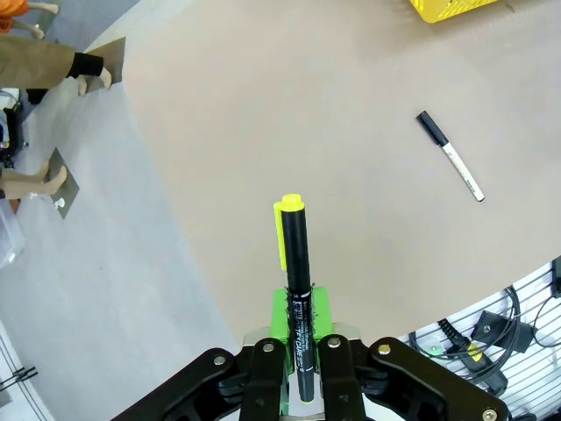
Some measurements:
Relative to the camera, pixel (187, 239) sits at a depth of 0.472 m.
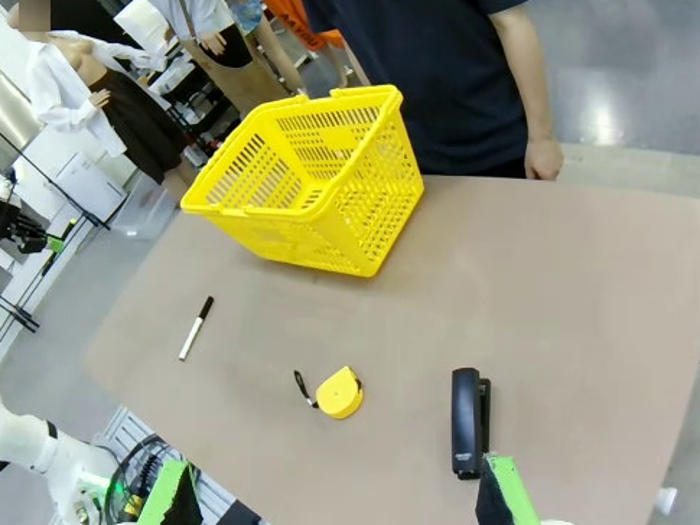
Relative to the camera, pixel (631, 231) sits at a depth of 0.606 m.
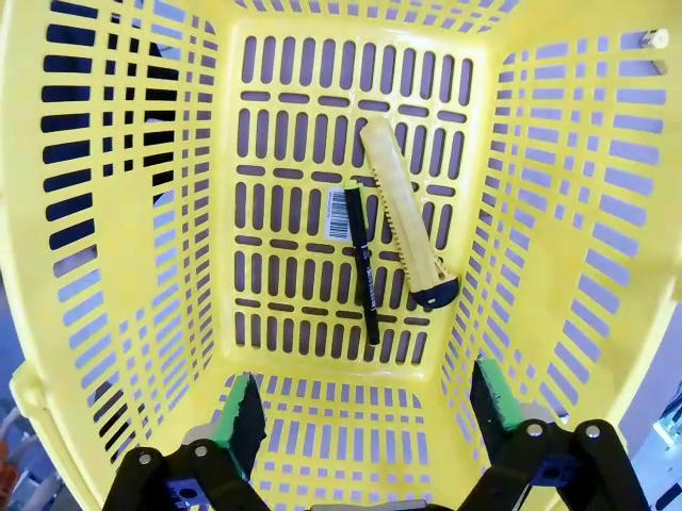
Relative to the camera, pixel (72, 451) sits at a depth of 0.142 m.
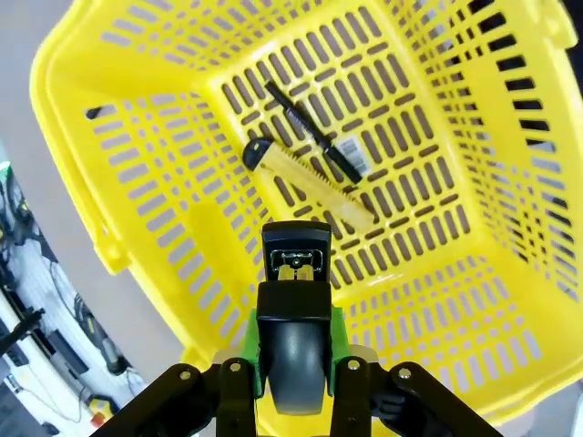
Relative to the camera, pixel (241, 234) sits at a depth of 0.274 m.
